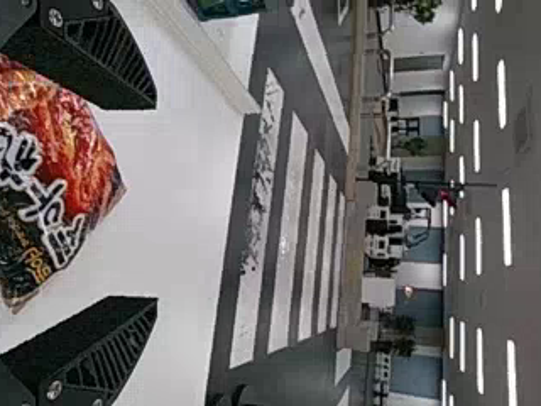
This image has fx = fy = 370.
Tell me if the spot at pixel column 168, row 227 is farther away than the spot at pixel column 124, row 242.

yes

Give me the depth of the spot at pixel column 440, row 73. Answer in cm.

1457 cm

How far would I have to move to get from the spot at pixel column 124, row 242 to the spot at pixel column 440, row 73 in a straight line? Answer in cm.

1669 cm

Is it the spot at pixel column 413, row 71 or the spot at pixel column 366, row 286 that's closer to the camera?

the spot at pixel column 366, row 286

